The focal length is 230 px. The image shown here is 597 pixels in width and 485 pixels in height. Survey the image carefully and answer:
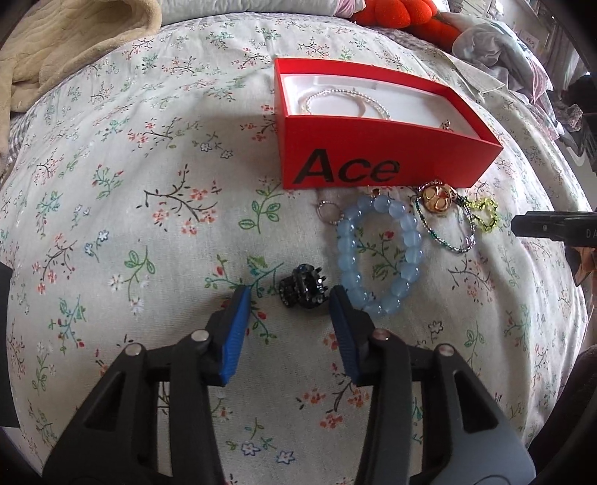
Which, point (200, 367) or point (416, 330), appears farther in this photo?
point (416, 330)

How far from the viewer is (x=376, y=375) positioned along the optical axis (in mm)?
62

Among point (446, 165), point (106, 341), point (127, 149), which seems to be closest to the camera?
point (106, 341)

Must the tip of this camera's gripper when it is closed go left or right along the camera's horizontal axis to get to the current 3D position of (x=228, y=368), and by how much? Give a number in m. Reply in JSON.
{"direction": "left", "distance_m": 0.021}

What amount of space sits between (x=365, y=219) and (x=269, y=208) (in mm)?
62

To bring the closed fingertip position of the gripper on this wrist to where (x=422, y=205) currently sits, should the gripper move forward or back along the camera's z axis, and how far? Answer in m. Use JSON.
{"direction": "forward", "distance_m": 0.019}

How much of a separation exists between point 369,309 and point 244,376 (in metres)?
0.077

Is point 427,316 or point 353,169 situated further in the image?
point 353,169

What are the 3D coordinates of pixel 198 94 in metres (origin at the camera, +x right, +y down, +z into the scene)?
(-0.097, -0.152, 0.202)

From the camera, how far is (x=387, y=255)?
13.4cm

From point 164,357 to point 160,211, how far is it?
96 mm

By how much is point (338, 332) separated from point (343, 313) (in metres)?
0.012

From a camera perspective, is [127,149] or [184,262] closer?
[184,262]

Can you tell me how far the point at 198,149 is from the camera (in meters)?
0.159

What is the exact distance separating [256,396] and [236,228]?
9.5cm

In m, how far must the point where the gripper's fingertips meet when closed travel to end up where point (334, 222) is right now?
0.054

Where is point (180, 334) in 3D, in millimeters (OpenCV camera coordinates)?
(-58, 53, 105)

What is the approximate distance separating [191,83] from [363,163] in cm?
25.8

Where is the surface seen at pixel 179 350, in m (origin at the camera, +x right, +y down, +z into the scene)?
(-0.038, 0.040, 0.066)

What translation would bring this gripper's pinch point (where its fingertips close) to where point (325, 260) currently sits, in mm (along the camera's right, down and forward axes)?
(22, -20, 2)

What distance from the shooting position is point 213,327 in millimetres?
83

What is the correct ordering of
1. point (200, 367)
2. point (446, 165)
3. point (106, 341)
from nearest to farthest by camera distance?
point (200, 367)
point (106, 341)
point (446, 165)

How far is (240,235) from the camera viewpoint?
134 mm

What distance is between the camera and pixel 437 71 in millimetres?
338

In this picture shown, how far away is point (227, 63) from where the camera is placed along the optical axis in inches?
10.54

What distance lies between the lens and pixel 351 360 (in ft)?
0.236

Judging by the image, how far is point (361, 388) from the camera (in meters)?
0.096
